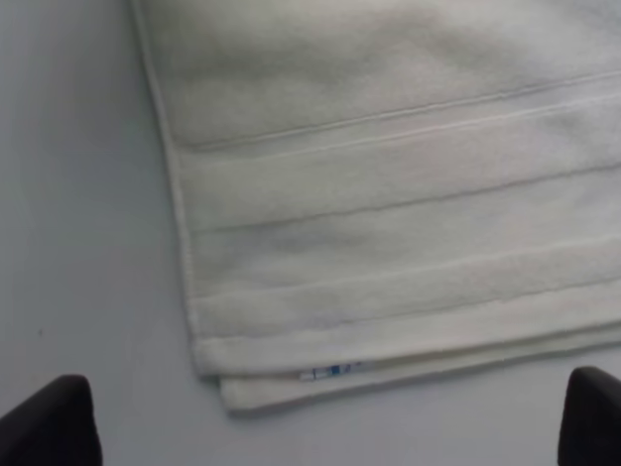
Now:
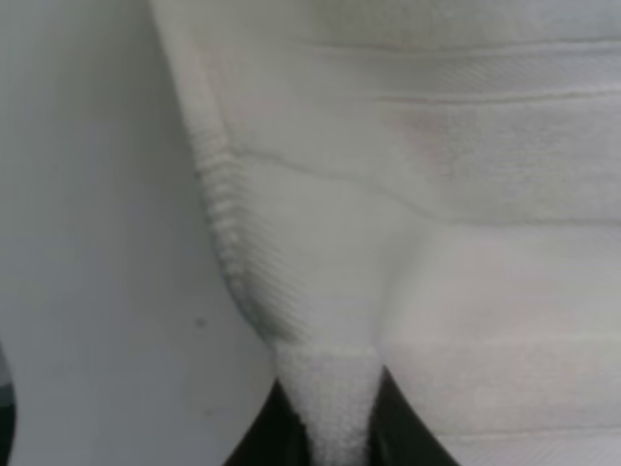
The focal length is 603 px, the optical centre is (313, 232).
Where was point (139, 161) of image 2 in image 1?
[8, 221]
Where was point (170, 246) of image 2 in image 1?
[26, 273]
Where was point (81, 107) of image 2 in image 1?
out of view
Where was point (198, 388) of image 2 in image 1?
[43, 369]
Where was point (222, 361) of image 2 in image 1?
[59, 348]
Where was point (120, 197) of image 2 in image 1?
out of view
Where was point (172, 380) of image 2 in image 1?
[25, 365]
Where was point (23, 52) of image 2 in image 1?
out of view
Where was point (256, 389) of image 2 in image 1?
[82, 365]
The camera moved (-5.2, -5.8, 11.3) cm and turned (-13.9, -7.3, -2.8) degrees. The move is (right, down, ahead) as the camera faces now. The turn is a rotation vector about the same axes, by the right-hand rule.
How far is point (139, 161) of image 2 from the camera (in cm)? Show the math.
In image 1: (8, 221)
Lens distortion: small
Corrected for the turn = (8, 221) rotated by (13.9, 7.3, 2.8) degrees = (95, 63)
Shift in y = 63 - 161 = -98 px
Pixels from centre = 63 - 232 = -169 px
Depth = (focal length × move down - pixels from centre × move ahead) / shift = (603 × (-5.8) - (-169) × 11.3) / (-98) = (-3497.4 - (-1909.7)) / (-98) = -1587.7 / (-98) = 16.2 cm
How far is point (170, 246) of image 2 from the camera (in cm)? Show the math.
In image 1: (26, 273)
Lens distortion: small
Corrected for the turn = (26, 273) rotated by (13.9, 7.3, 2.8) degrees = (114, 115)
Shift in y = 115 - 246 = -131 px
Pixels from centre = 115 - 232 = -117 px
Depth = (focal length × move down - pixels from centre × move ahead) / shift = (603 × (-5.8) - (-117) × 11.3) / (-131) = (-3497.4 - (-1322.1)) / (-131) = -2175.3 / (-131) = 16.6 cm
